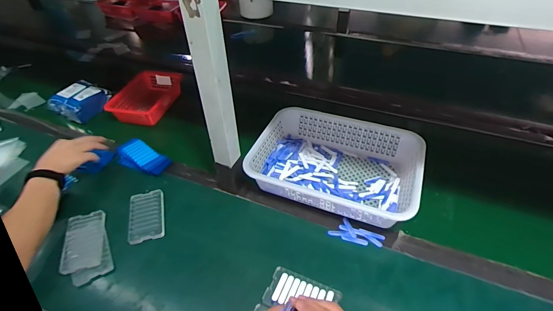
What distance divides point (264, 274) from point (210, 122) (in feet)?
1.006

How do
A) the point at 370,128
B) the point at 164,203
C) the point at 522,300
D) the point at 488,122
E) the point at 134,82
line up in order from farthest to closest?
the point at 134,82, the point at 488,122, the point at 370,128, the point at 164,203, the point at 522,300

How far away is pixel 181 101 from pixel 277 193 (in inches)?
20.25

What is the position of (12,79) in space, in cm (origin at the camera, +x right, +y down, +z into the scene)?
(-86.0, -24.9, 101.4)

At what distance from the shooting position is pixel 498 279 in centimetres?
55.2

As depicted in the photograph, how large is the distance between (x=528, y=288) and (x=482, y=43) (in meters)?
1.360

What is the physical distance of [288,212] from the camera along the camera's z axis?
669mm

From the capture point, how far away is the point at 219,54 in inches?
19.23

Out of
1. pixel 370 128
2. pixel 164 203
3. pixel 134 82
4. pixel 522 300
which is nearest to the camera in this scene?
pixel 522 300

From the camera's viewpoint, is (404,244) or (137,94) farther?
(137,94)

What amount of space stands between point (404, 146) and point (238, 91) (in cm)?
51.0

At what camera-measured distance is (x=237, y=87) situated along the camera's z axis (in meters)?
0.977

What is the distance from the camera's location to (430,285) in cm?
54.2

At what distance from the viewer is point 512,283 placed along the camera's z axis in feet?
1.792

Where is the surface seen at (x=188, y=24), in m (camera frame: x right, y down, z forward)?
(-0.129, -0.192, 0.454)

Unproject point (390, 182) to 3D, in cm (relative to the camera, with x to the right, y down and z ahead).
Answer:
(26.3, 6.2, 71.7)

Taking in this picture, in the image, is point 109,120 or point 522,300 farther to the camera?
point 109,120

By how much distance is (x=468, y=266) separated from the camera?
574mm

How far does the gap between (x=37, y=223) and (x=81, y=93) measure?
0.478 m

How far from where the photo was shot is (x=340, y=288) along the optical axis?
0.548 metres

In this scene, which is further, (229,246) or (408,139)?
(408,139)

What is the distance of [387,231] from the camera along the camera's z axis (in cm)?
63.2

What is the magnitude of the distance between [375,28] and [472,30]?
2.464 feet
